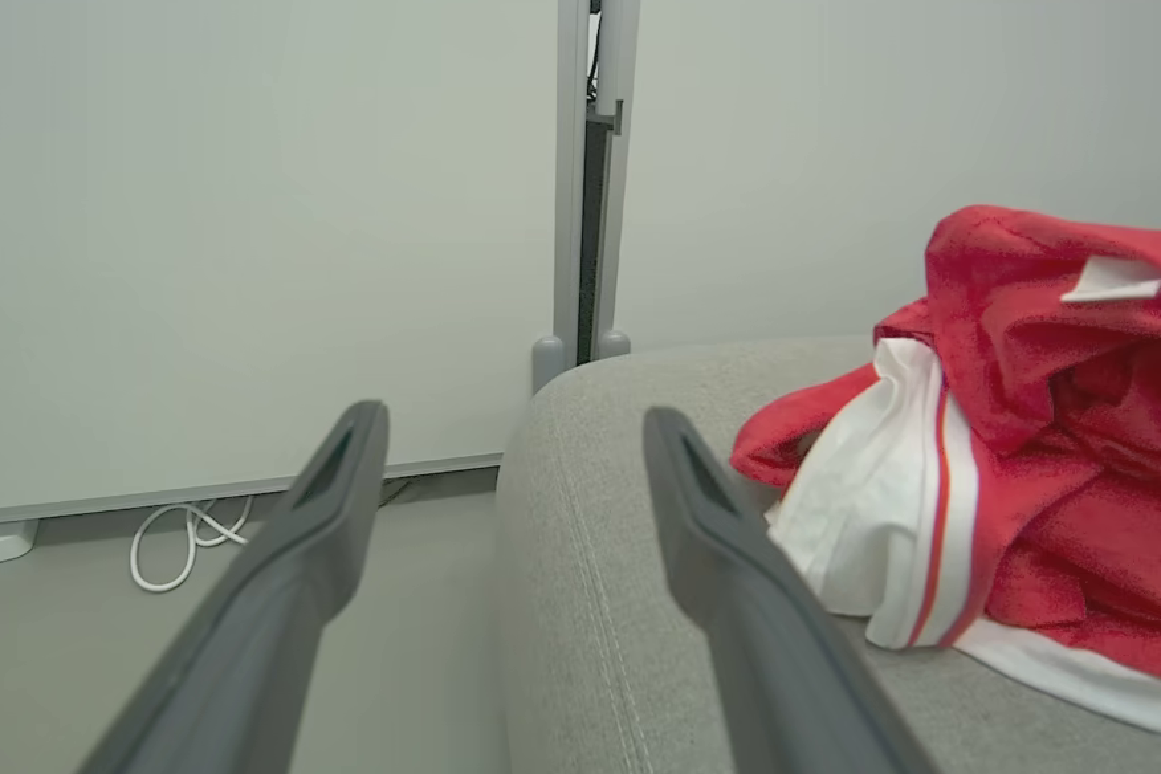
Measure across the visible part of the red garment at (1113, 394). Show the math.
Actual size ~ 14.7 cm
Edges: (1086, 649), (1132, 230)
Size in the image = sqrt((1132 - 1086)**2 + (649 - 230)**2) = 422 px
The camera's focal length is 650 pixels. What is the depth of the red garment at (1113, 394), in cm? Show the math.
Distance from the camera = focal length * actual size / size in the image = 650 * 14.7 / 422 = 22.6 cm
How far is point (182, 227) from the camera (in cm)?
63.6
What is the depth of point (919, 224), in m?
0.763
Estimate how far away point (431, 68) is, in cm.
60.4
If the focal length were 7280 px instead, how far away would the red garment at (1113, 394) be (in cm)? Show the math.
Distance from the camera = focal length * actual size / size in the image = 7280 * 14.7 / 422 = 253.6 cm
